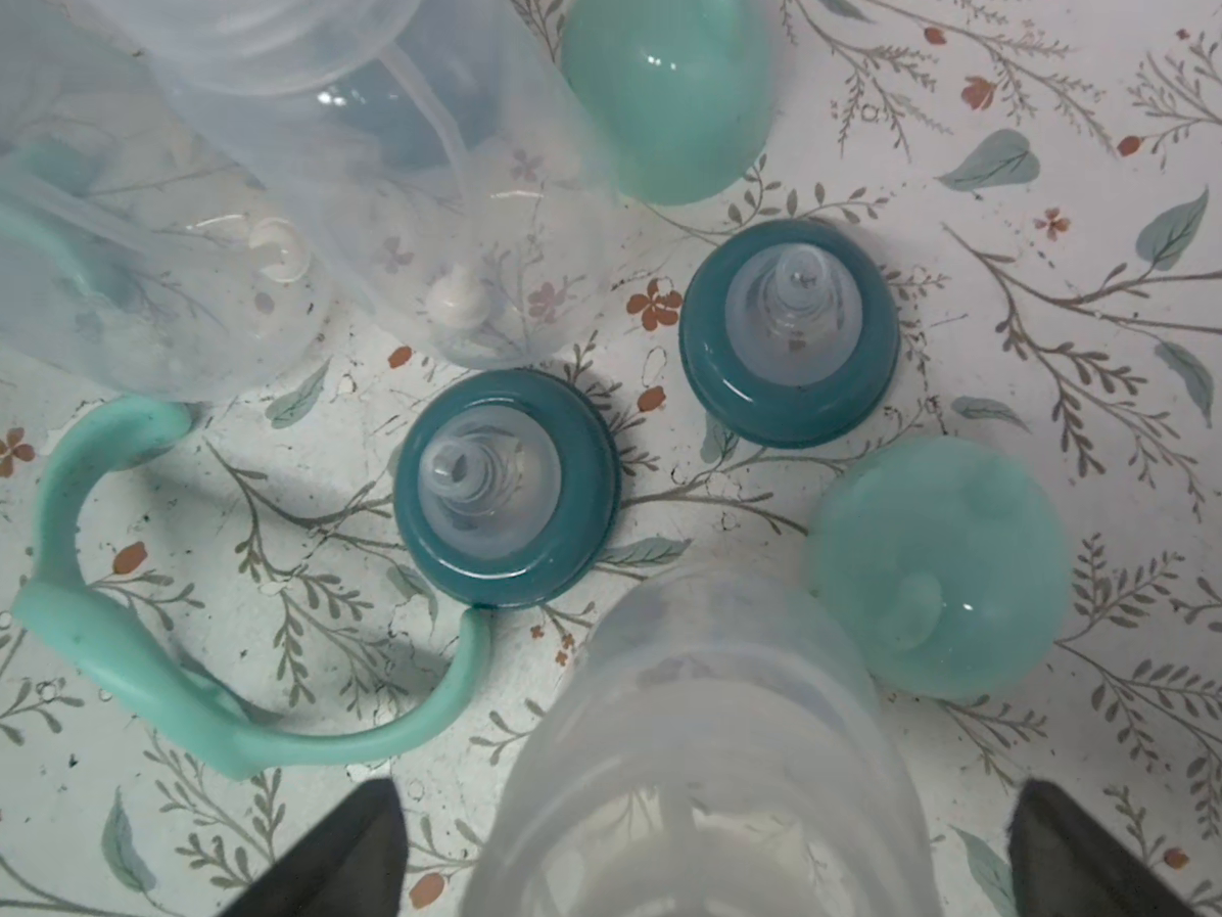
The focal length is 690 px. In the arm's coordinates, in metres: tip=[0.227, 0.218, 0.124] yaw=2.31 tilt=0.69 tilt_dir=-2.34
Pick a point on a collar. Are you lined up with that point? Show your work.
Collar: at (505, 485)
Where the gripper would land, going straight down: (732, 706)
Error right in the picture ≈ -0.061 m
Error up in the picture ≈ 0.057 m
Picture right, in the arm's axes = (cos(yaw), sin(yaw)) = (cos(2.31), sin(2.31)) = (-0.674, 0.739)
Picture up, in the arm's axes = (-sin(yaw), cos(yaw)) = (-0.739, -0.674)
Move = error right × picture right + error up × picture up = -0.061 × (-0.674, 0.739) + 0.057 × (-0.739, -0.674) = (-0.001, -0.083) m
Target = tip + move = (0.227, 0.218) + (-0.001, -0.083) = (0.226, 0.135) m
Length of the move = √((-0.001)² + (-0.083)²) = 0.083 m
Lined up (within 0.02 m)? 0.083 ≥ 0.02, so no
